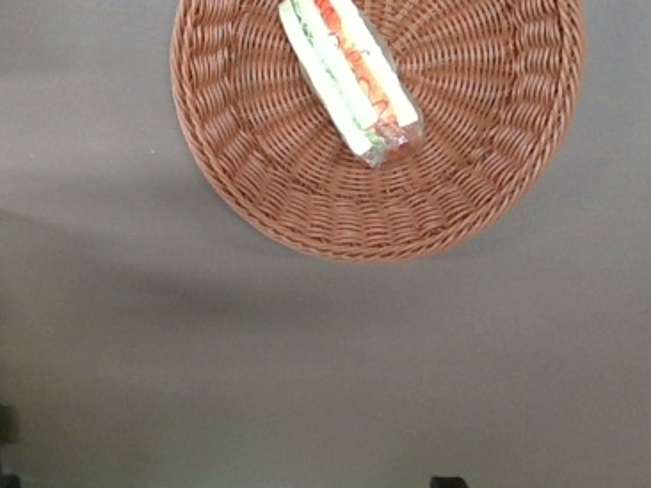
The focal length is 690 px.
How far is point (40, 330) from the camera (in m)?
0.64
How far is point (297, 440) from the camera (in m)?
0.67
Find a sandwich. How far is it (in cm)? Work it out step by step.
Pixel: (351, 68)
Edges: (311, 87), (379, 48)
Span in pixels = √((379 - 311)² + (87 - 48)²) = 78 px
Physical span ≈ 5.1 cm
Depth = focal length × physical span / span in pixels = 690 × 5.1 / 78 = 45.1 cm
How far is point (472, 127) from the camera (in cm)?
54.3
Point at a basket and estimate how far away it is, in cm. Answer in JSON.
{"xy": [493, 150], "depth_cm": 53.9}
